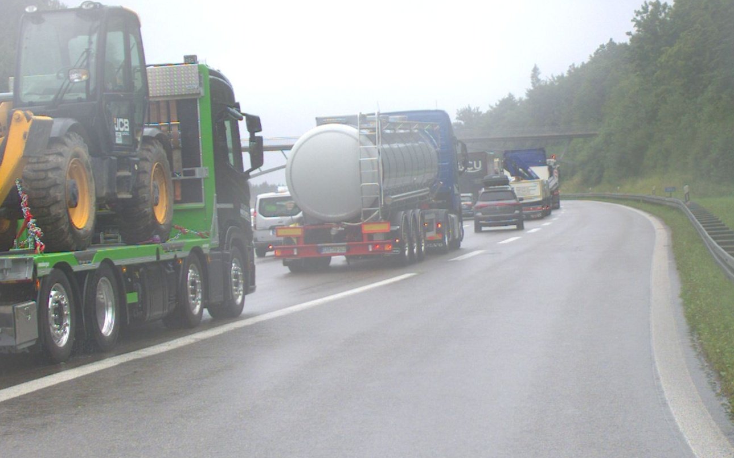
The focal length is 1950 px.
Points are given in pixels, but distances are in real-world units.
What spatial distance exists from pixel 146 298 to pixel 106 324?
4.98ft

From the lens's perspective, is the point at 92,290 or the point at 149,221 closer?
the point at 92,290

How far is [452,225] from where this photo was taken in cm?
4590

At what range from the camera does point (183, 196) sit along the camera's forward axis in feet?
72.7

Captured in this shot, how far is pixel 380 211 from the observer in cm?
3941

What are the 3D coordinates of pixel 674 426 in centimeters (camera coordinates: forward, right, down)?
(1283, 202, 129)

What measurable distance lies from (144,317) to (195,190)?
3407 millimetres

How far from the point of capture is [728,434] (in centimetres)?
1237

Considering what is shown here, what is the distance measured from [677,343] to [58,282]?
617 cm

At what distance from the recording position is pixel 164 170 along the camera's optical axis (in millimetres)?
21769

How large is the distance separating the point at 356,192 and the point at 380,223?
3.05 ft

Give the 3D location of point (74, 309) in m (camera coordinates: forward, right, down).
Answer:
(18.29, -2.74, 0.75)

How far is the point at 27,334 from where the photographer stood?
16.8 metres

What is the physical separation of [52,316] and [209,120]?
647 centimetres

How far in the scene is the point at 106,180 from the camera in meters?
19.7

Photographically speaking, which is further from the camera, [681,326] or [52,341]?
[681,326]

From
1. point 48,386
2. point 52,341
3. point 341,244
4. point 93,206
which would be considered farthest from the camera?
point 341,244

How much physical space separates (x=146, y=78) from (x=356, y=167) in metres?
18.6

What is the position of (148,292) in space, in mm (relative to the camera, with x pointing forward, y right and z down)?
(20532, -2300, 666)

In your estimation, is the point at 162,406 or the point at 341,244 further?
the point at 341,244

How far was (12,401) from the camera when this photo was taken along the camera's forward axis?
47.3 feet

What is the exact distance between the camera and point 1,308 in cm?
1706

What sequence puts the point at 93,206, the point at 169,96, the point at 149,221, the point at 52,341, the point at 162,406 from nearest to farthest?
the point at 162,406 < the point at 52,341 < the point at 93,206 < the point at 149,221 < the point at 169,96
